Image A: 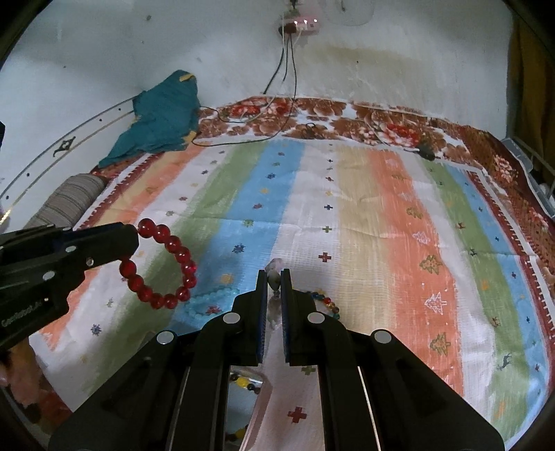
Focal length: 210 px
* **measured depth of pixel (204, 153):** 65.2 centimeters
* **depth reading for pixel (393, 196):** 43.1 centimeters
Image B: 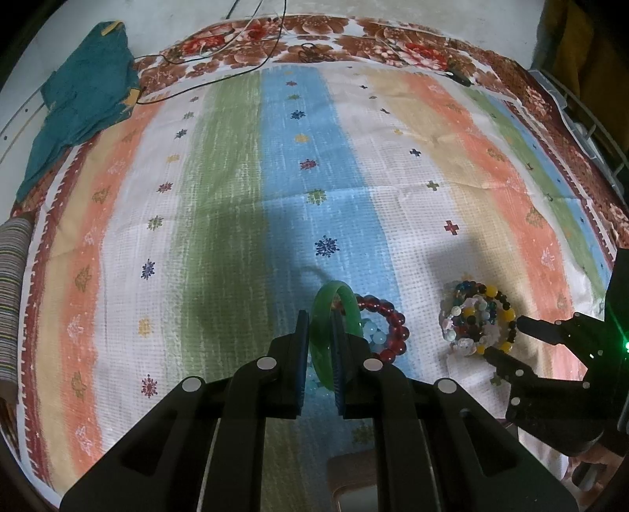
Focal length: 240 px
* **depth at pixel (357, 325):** 14.1 centimeters
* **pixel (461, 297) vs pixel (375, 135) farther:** pixel (375, 135)
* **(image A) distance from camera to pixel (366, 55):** 63.3 centimeters
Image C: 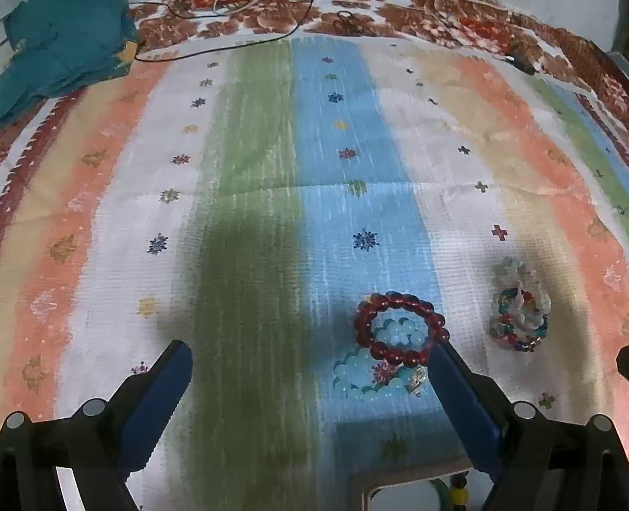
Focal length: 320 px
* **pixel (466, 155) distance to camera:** 34.5 centimeters
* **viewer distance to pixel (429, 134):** 36.3 centimeters
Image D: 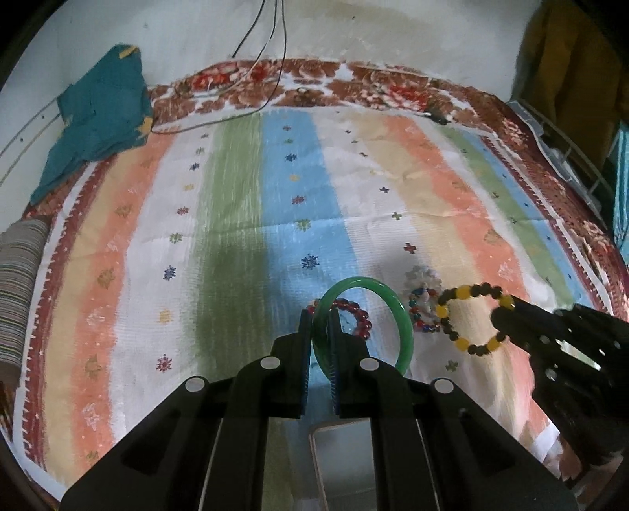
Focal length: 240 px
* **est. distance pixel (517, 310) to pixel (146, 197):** 52.5 centimeters
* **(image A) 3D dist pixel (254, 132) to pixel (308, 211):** 49.7 centimeters
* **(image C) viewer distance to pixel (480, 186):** 31.8 centimeters
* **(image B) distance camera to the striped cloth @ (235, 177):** 26.7 centimeters
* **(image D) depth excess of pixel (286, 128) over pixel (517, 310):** 36.7 centimeters
